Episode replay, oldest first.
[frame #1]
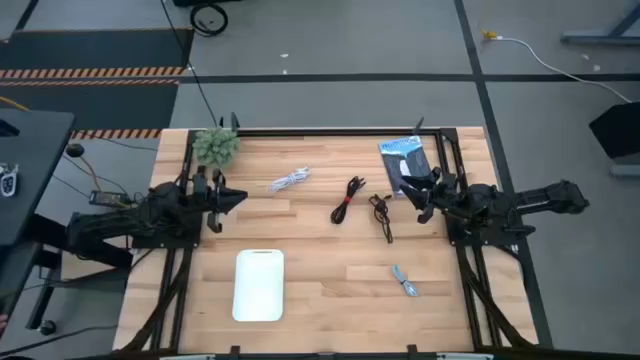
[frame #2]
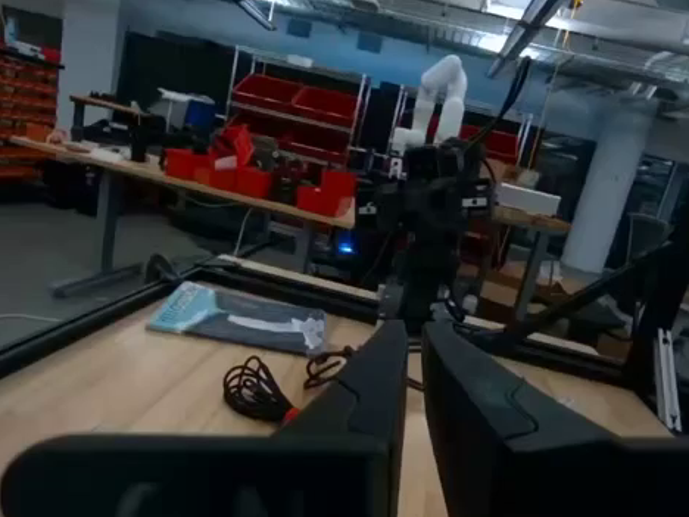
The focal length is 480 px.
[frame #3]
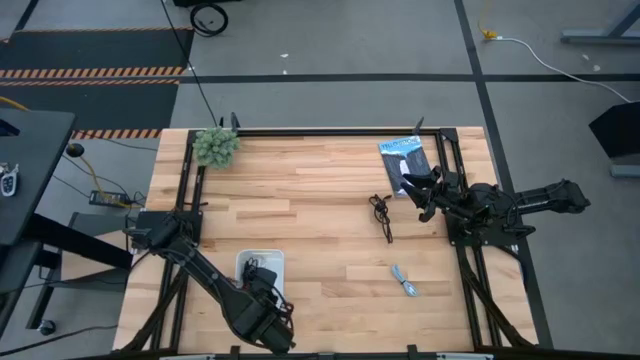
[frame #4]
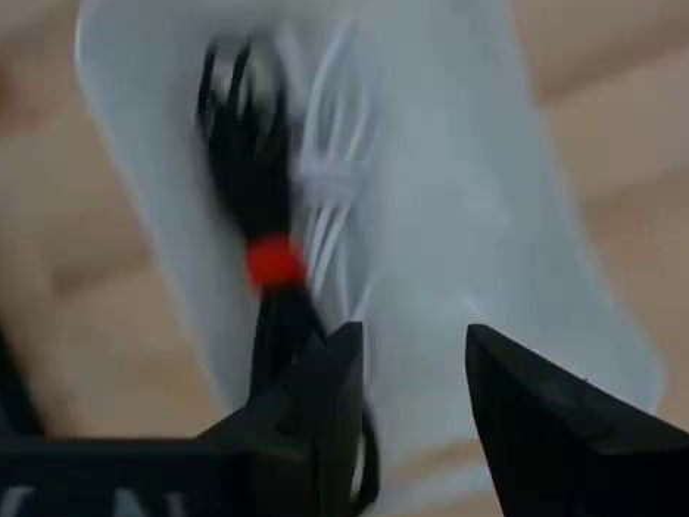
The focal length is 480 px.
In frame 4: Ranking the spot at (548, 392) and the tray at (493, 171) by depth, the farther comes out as the tray at (493, 171).
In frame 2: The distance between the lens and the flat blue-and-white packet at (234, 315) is 2.2 feet.
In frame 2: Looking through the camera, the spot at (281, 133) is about 15.5 feet away.
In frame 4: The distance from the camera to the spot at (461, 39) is 0.7 feet.
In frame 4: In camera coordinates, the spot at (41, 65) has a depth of 0.9 feet.
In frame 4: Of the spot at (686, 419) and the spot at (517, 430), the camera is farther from the spot at (686, 419).
